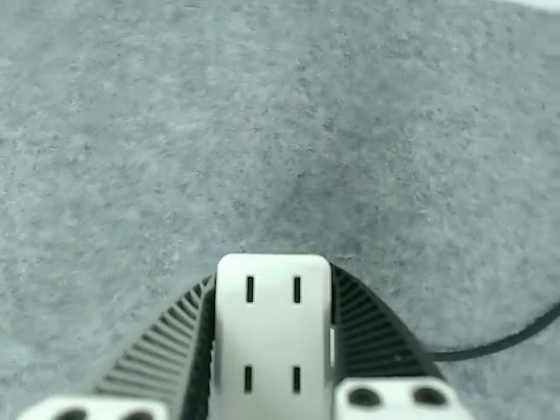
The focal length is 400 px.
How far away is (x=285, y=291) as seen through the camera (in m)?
0.107

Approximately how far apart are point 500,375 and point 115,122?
0.805ft

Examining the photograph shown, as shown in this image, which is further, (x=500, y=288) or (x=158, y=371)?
(x=500, y=288)

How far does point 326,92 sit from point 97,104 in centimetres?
12.2

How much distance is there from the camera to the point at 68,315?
0.196 meters

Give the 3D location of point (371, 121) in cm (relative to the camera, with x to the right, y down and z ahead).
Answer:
(5.5, -4.7, 22.2)

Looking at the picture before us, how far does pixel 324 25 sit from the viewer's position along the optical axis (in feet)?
0.738

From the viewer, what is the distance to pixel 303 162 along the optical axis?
0.712ft

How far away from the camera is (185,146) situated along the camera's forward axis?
0.691 feet

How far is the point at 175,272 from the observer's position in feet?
0.669

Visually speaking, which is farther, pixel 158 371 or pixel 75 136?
pixel 75 136

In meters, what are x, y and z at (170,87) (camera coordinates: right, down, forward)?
(-0.054, -0.063, 0.213)

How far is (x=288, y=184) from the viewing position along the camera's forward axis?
215 millimetres

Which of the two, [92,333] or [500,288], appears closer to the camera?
[92,333]

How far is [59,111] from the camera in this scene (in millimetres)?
204

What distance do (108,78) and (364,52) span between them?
140 mm

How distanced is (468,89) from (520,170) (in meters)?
0.054
